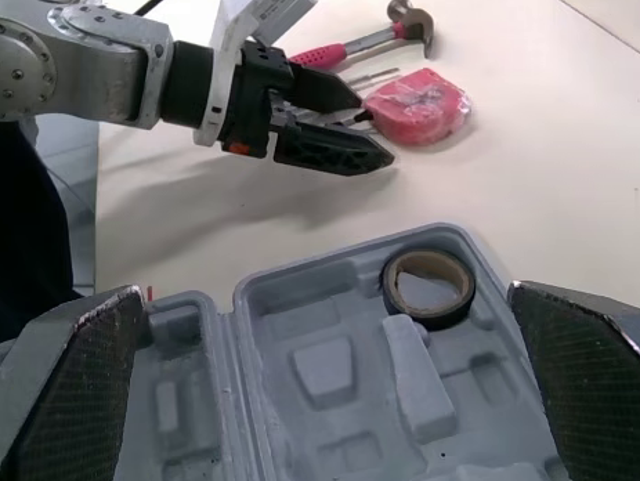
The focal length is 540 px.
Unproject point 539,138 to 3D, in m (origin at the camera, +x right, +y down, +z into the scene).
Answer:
(0.133, -0.062, 0.339)

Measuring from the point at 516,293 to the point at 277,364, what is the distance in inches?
6.28

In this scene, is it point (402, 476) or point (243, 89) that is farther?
point (243, 89)

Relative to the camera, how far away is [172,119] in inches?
12.30

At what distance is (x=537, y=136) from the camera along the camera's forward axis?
1.122 ft

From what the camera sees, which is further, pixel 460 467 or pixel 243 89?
pixel 243 89

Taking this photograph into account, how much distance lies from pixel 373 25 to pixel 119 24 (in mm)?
246

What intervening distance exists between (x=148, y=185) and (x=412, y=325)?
0.209 metres

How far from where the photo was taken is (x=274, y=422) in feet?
0.724

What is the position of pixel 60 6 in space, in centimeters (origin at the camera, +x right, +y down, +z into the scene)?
(-13.8, -12.5, 28.1)

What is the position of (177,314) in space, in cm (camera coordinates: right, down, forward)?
(-6.8, 3.6, 25.4)

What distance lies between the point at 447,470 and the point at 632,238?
0.514ft

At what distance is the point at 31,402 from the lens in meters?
0.058

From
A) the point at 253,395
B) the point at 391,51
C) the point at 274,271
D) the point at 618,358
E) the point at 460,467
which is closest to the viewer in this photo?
the point at 618,358

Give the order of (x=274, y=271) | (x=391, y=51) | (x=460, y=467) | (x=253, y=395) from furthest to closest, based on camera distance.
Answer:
(x=391, y=51) → (x=274, y=271) → (x=253, y=395) → (x=460, y=467)

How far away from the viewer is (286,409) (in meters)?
0.228

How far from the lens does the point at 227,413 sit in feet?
0.716

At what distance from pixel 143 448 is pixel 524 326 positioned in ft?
0.595

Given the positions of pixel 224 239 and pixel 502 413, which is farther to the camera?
pixel 224 239

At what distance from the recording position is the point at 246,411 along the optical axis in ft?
0.729

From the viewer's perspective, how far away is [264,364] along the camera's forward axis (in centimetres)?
24.3

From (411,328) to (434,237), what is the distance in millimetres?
53

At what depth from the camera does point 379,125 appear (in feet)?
1.183
